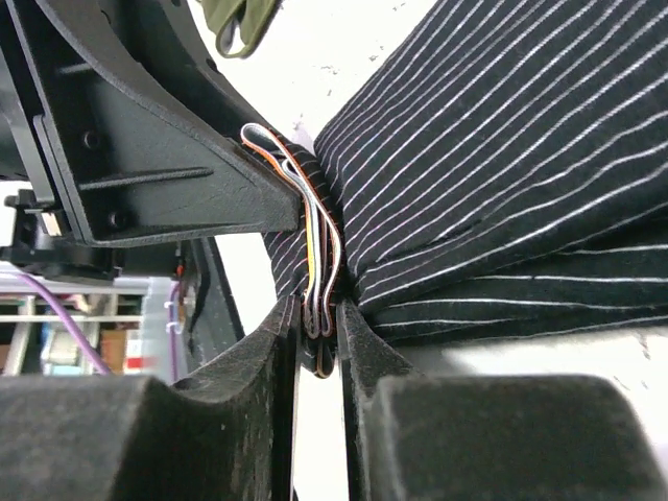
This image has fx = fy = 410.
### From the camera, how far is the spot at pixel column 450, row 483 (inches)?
Maybe 1.1 inches.

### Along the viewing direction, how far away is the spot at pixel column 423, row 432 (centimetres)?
Maybe 3.0 centimetres.

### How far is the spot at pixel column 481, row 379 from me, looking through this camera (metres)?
0.033 metres, roughly.

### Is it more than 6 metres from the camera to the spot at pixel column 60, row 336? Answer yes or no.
No.

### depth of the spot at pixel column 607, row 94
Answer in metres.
Roughly 0.077 metres.

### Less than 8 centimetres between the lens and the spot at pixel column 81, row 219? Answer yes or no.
No.

